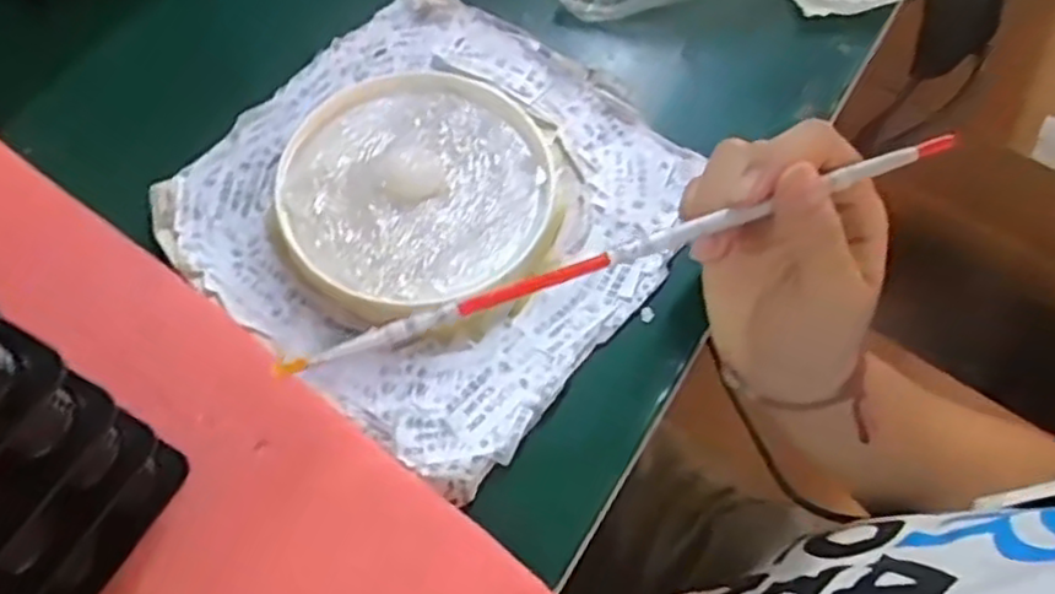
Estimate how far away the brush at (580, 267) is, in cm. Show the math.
Edge pixels: (277, 375), (955, 141)
Actual size parallel to the image plane ≈ 24.7 cm
Size in the image = sqrt((955 - 277)^2 + (375 - 141)^2) = 717 px
Focal length ≈ 830 px
Distance from the camera = focal length * actual size / size in the image = 830 * 24.7 / 717 = 28.6 cm
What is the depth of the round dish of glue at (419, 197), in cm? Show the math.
Edge pixels: (273, 194), (564, 194)
Actual size parallel to the image plane ≈ 13.0 cm
Size in the image = 564 - 273 = 291 px
Distance from the camera = focal length * actual size / size in the image = 830 * 13.0 / 291 = 37.1 cm
